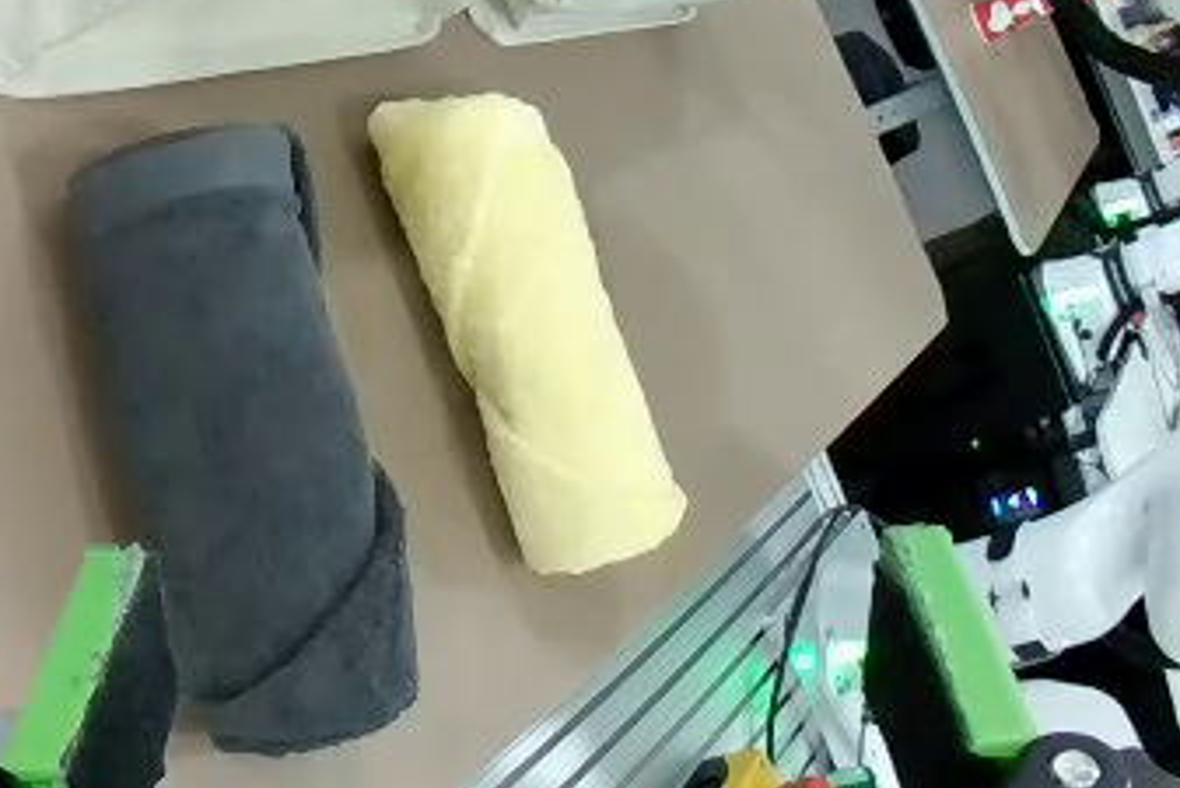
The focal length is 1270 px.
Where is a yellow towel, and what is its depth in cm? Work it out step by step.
Pixel: (477, 180)
Opposite edges: (448, 99), (619, 558)
Size in pixels = √((619 − 448)² + (558 − 99)²) = 490 px
True size ≈ 21.2 cm
Depth = focal length × true size / size in pixels = 1270 × 21.2 / 490 = 54.9 cm
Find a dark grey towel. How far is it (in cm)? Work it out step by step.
Pixel: (260, 495)
Opposite edges: (162, 142), (326, 743)
Size in pixels = √((326 − 162)² + (743 − 142)²) = 623 px
True size ≈ 20.0 cm
Depth = focal length × true size / size in pixels = 1270 × 20.0 / 623 = 40.8 cm
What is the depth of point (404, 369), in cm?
55.1
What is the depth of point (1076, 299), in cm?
202.2
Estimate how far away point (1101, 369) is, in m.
2.054
